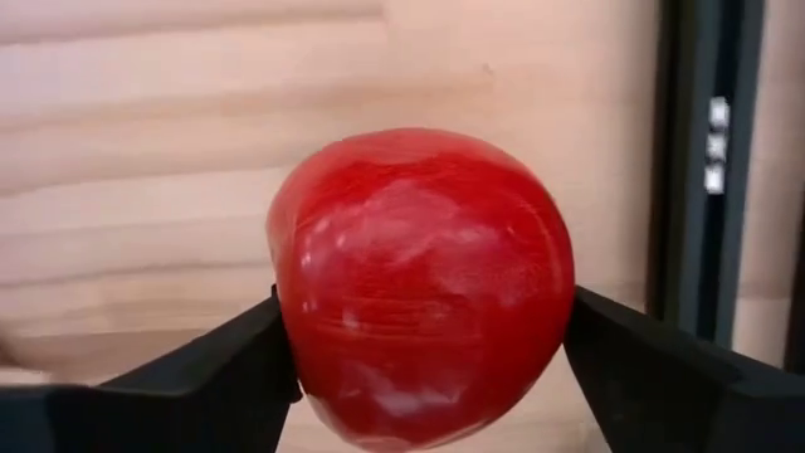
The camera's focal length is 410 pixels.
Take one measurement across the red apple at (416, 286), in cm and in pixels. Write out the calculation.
Real size ≈ 6.0 cm
Edges: (282, 312), (571, 258)
Apparent size = sqrt((571 - 282)^2 + (312 - 258)^2) = 294 px
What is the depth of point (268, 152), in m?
0.15
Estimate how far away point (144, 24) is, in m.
0.15
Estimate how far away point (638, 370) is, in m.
0.07
